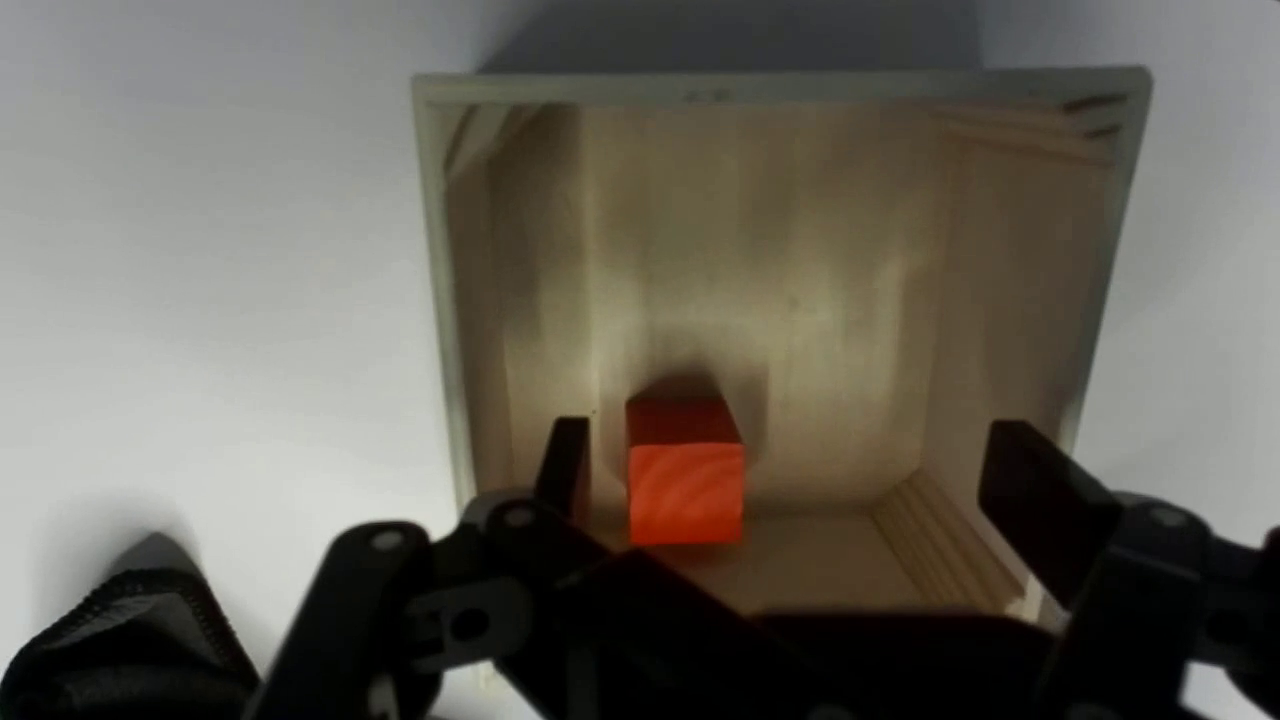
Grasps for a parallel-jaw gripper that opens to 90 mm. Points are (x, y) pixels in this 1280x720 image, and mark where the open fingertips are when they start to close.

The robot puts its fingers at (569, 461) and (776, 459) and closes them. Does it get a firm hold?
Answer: Yes

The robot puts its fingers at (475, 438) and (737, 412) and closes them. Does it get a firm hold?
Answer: No

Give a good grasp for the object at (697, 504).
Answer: [[583, 453], [763, 450]]

